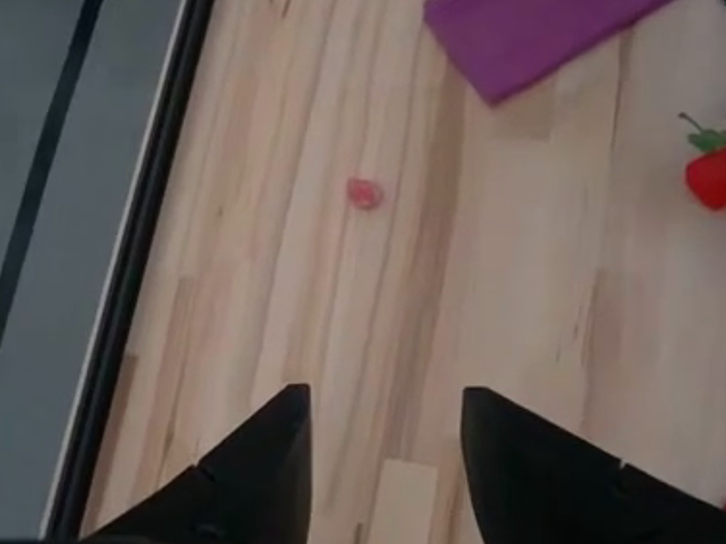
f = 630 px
how far should the hand go to the side and up or down to be in front of the strawberry at (719,170)
Answer in a sentence. Answer: To line the gripper up with the strawberry at (719,170), it should move 10.0 in to the right and 0.0 in up.
Along the direction of approach, how far does the strawberry at (719,170) lie ahead of the tips? Answer in a sentence. Answer: The approach-axis offset between the TCP and the strawberry at (719,170) is 13.2 in.
